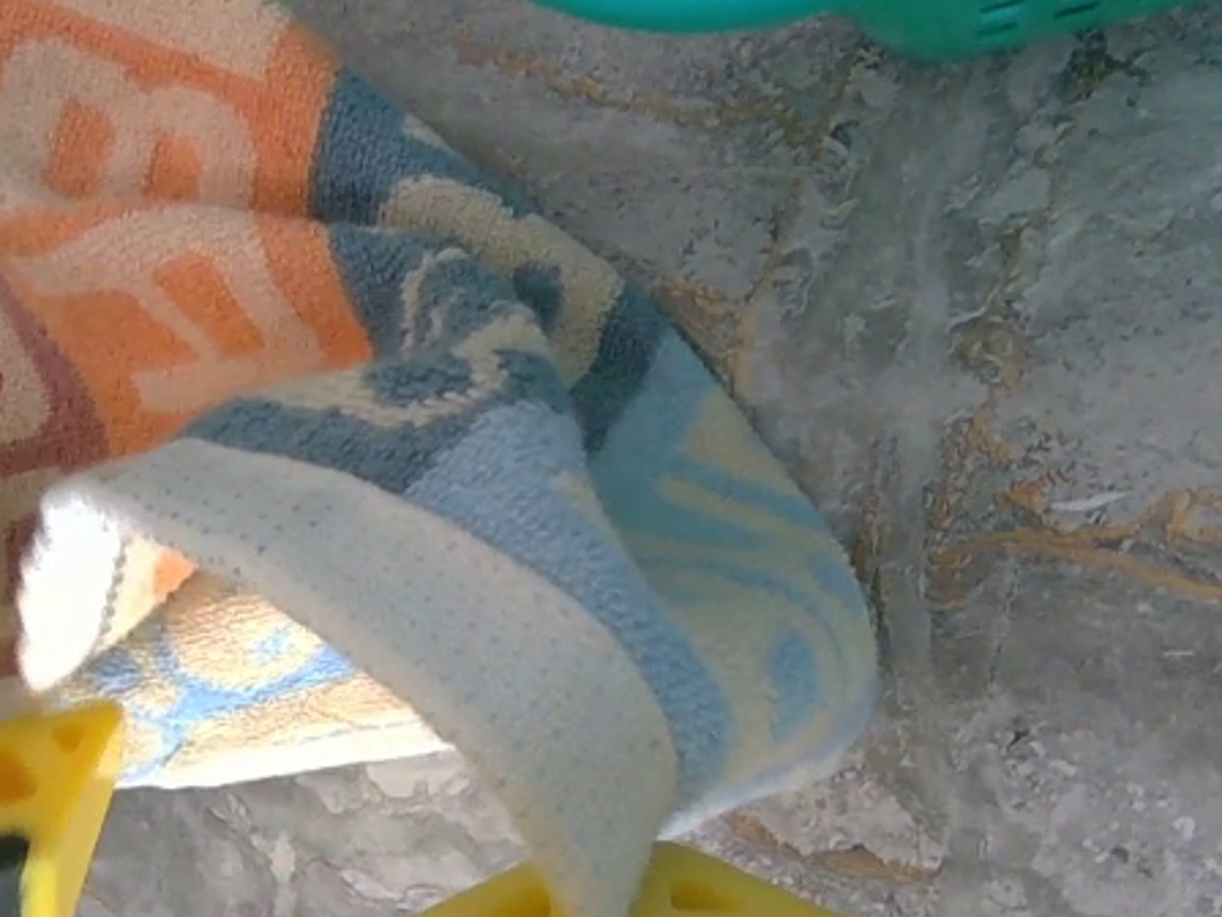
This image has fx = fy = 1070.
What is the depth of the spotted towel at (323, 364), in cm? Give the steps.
True span ≈ 12.0 cm
Edge pixels: (228, 779), (385, 99)
Apparent span = √((385 − 228)² + (779 − 99)²) = 698 px
Depth = focal length × true span ÷ apparent span = 1070 × 12.0 ÷ 698 = 18.4 cm
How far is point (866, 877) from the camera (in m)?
0.174
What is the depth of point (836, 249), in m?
0.178
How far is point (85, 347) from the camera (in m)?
0.183
